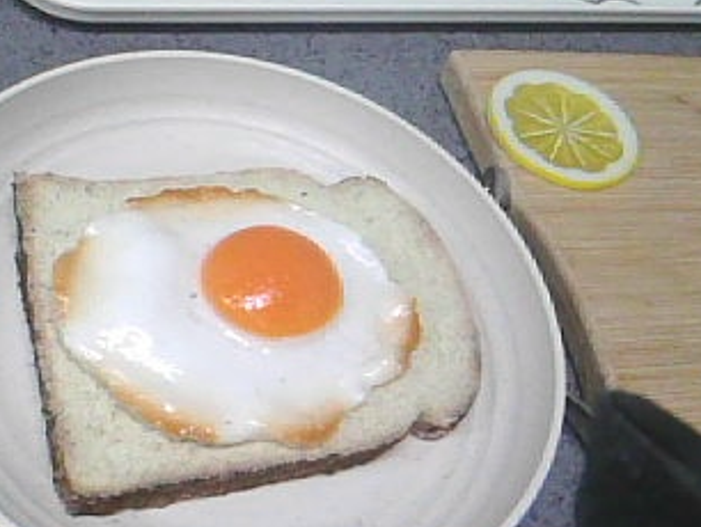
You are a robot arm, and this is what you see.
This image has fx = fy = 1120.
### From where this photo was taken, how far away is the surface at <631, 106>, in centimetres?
approximately 46.6 cm

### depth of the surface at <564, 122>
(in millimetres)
approximately 434 mm

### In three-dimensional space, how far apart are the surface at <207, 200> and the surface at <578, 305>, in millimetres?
approximately 128 mm

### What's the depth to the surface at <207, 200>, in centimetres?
approximately 34.5 cm

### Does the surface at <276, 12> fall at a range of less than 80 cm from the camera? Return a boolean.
true

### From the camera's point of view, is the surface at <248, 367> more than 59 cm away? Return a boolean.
false

